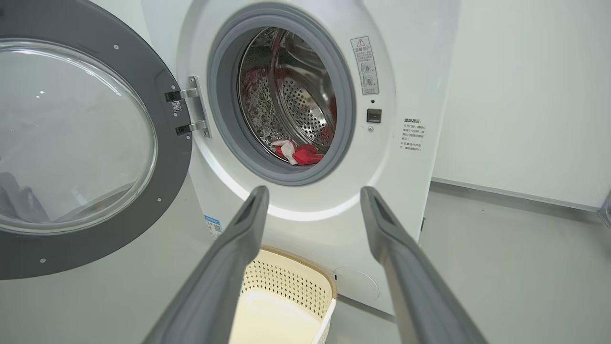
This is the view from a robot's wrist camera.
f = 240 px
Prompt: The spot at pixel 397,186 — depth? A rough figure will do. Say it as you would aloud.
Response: Three hundred sixty-seven millimetres

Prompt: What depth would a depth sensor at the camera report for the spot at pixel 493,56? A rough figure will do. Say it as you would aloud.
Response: Six hundred fifty-eight millimetres

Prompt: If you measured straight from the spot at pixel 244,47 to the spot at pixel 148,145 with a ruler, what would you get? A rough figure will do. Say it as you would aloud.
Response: Two hundred sixty-five millimetres

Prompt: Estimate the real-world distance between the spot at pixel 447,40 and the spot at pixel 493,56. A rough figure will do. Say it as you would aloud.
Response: Five hundred ninety-four millimetres

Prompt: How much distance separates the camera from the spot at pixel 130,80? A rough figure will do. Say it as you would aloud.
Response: Three hundred ninety millimetres

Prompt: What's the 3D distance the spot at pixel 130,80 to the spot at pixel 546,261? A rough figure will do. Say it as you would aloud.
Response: One thousand eighty-nine millimetres

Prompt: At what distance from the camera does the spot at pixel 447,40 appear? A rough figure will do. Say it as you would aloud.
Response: Two hundred fifty-nine millimetres

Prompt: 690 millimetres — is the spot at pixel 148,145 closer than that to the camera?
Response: Yes

